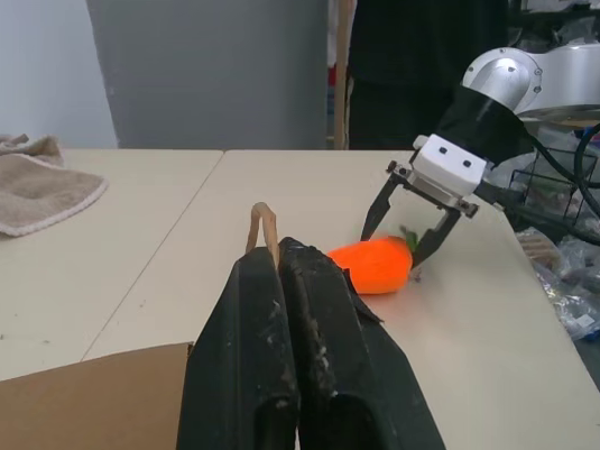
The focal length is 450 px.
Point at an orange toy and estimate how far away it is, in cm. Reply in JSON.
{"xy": [380, 263], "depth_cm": 37.6}
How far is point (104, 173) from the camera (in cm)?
69.6
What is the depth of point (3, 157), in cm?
66.4
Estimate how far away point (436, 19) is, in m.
0.867
